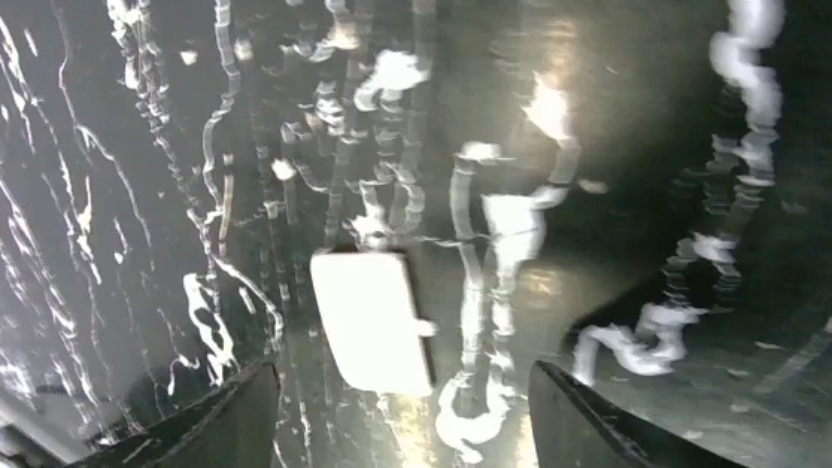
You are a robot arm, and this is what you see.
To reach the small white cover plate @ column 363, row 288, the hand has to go left.
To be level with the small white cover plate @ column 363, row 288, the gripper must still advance 4.1 cm.
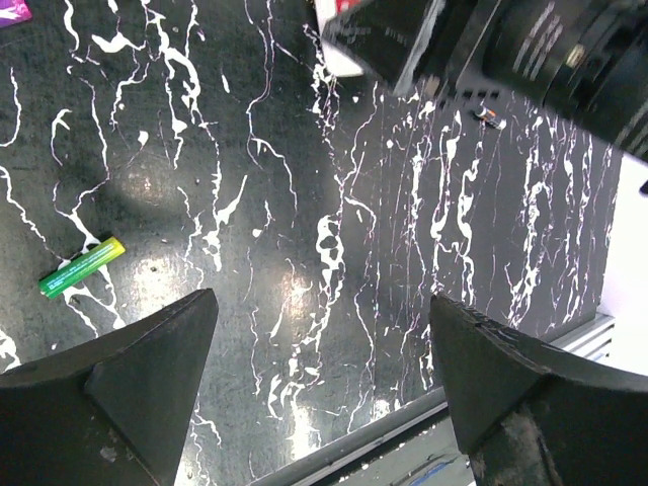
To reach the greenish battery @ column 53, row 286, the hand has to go left.
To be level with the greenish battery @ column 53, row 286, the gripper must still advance 3.0 cm.
